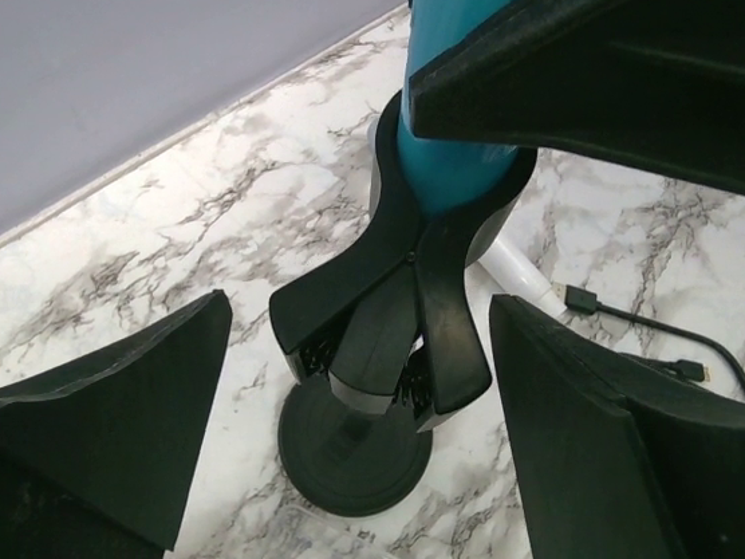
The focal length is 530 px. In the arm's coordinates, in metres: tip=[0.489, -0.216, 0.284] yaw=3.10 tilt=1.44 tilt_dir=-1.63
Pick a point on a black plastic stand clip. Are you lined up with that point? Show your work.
Black plastic stand clip: pixel (395, 319)
Going straight down, the gripper lands at: (363, 309)
Gap right in the image ≈ 0.007 m
Gap up in the image ≈ -0.014 m
Image right, in the arm's axes = (cos(yaw), sin(yaw)) = (cos(3.10), sin(3.10)) = (-0.999, 0.042)
Image up, in the arm's axes = (-sin(yaw), cos(yaw)) = (-0.042, -0.999)
Move = gap right × image right + gap up × image up = 0.007 × (-0.999, 0.042) + (-0.014) × (-0.042, -0.999) = (-0.006, 0.014) m
Goal = tip + move = (0.489, -0.216) + (-0.006, 0.014) = (0.483, -0.202) m
Distance to move = √((-0.006)² + 0.014²) = 0.015 m
Lined up (within 0.02 m)? 0.015 < 0.02, so yes
